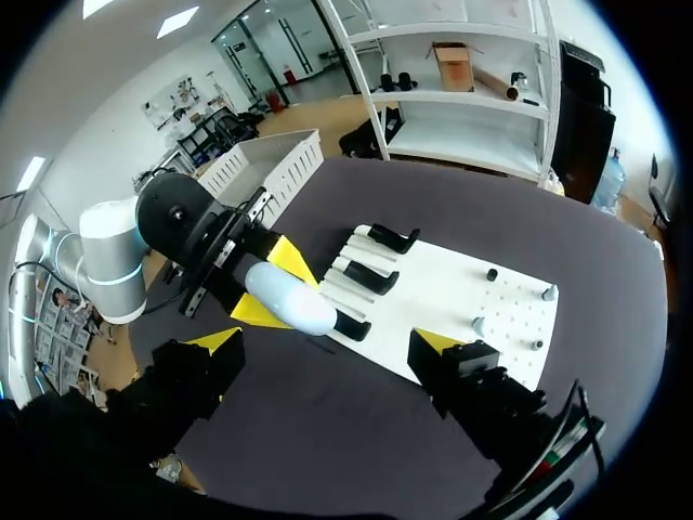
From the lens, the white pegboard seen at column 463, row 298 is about 21.9 cm away.
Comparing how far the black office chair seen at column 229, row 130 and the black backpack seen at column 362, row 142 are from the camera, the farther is the black office chair.
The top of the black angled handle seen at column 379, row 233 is 4.3 cm above the tabletop.
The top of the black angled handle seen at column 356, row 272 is 3.9 cm above the tabletop.
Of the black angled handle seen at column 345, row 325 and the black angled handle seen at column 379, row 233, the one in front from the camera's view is the black angled handle seen at column 345, row 325.
